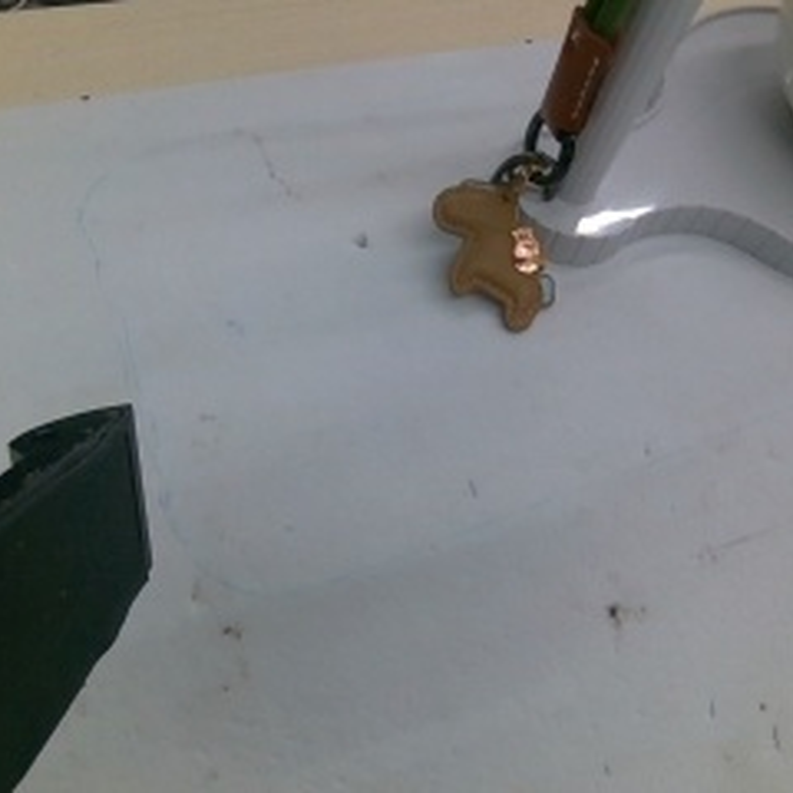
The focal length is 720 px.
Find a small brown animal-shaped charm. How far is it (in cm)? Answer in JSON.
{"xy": [497, 269], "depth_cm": 26.0}
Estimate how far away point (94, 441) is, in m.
0.081
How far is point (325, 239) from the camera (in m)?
0.265
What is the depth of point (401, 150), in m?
0.292
